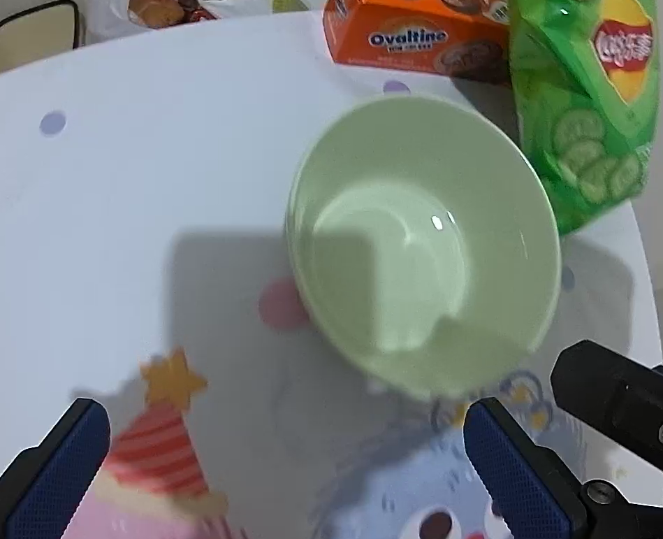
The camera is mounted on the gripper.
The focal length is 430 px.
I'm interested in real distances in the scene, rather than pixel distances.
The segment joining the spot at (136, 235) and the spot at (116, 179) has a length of 1.3 in.
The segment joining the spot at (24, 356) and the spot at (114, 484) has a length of 3.0 in.
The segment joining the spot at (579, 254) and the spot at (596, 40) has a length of 5.4 in.
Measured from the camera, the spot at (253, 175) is 8.1 in away.
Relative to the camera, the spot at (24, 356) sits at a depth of 6.4 in.
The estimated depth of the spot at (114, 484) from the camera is 6.5 in.
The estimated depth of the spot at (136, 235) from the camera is 7.3 in.
